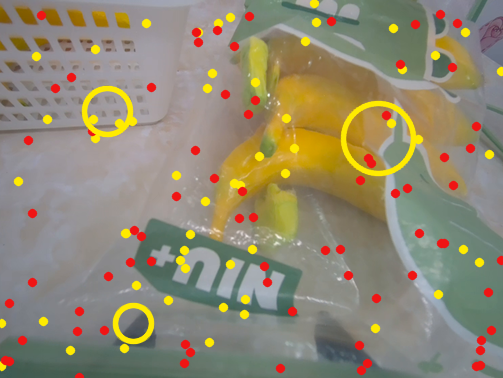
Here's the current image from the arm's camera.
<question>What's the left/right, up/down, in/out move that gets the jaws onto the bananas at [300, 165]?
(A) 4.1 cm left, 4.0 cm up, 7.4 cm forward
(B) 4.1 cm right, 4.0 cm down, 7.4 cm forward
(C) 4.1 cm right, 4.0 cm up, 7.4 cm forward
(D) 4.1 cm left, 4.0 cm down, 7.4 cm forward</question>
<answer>C</answer>
